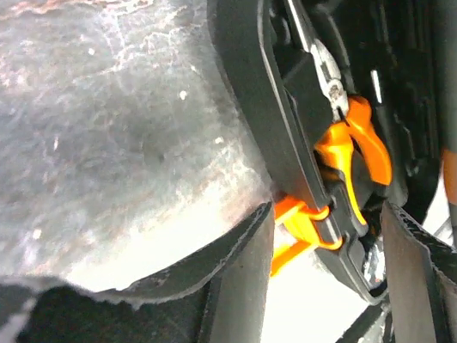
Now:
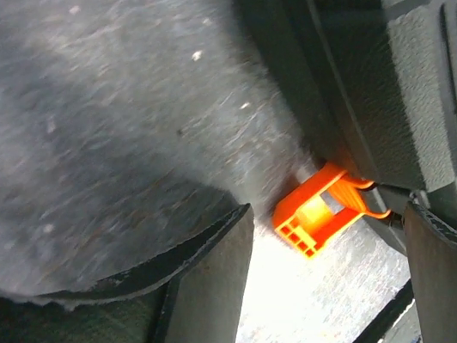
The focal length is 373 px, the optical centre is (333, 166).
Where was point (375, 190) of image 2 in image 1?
[329, 219]
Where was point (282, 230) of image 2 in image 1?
hidden
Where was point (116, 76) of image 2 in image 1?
[115, 106]
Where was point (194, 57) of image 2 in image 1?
[180, 96]
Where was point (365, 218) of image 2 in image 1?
[317, 251]
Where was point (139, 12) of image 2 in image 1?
[141, 57]
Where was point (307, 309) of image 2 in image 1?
hidden
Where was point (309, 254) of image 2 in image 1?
hidden
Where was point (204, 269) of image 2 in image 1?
on the gripper
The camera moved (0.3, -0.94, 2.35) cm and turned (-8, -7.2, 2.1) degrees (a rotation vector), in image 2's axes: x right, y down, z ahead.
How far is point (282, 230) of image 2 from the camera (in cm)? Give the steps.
Same point in image 1: hidden, so can't triangulate
Depth: about 16.4 cm
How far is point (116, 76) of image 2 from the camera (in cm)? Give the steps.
Same point in image 1: (115, 106)
Lens distortion: small
With the camera's turn undone = (115, 106) rotated by (8, 7.2, -2.1) degrees = (166, 64)
Shift in x = 166 - 116 = 50 px
Pixels from centre = 166 - 333 = -167 px
Depth = (focal length * move right - pixels from centre * move ahead) / shift = (373 * 0.3 - (-167) * 2.35) / 50 = (111.9 - (-392.45)) / 50 = 504.35 / 50 = 10.1 cm
